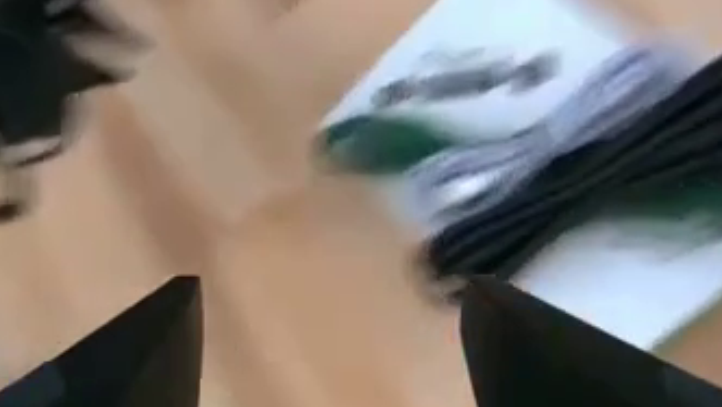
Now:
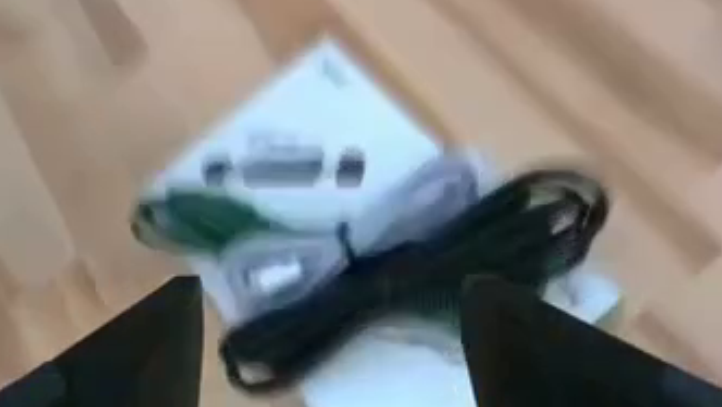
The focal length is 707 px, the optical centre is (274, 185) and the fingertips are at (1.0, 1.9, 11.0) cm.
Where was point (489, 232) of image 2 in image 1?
[684, 123]
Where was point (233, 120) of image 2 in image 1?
[402, 41]
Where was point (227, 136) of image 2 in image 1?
[398, 57]
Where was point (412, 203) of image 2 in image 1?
[600, 100]
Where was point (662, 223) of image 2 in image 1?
out of view
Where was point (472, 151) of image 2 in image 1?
[676, 31]
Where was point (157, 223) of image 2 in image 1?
[336, 155]
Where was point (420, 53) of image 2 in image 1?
out of view
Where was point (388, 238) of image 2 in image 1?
[578, 137]
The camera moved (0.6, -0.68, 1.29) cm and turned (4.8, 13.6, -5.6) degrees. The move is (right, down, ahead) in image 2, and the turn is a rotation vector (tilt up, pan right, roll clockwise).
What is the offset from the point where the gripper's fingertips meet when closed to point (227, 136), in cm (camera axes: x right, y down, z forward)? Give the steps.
Same point in image 1: (398, 57)
Lens distortion: small, but there's too little parallax to triangulate reliably
Depth ≈ 33.2 cm
Right of the camera = (x − centre x) × depth / focal length = (227 − 274) × 33.2 / 707 = -2.2 cm
Down from the camera = (y − centre y) × depth / focal length = (136 − 185) × 33.2 / 707 = -2.3 cm
From the fingertips = (right, down, depth) − fingertips = (-2.2, -2.3, 33.2) − (1.0, 1.9, 11.0) = (-3.2, -4.2, 22.2) cm
If I closed now, would that point be between the fingertips? no
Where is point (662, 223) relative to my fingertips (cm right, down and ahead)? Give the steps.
Same point in image 1: out of view, so can't triangulate
Depth ≈ 27.1 cm
Right of the camera = (x − centre x) × depth / focal length = (662 − 274) × 27.1 / 707 = 14.9 cm
Down from the camera = (y − centre y) × depth / focal length = (223 − 185) × 27.1 / 707 = 1.5 cm
From the fingertips = (right, down, depth) − fingertips = (14.9, 1.5, 27.1) − (1.0, 1.9, 11.0) = (13.9, -0.4, 16.1) cm
If I closed now, would that point be between the fingertips? no
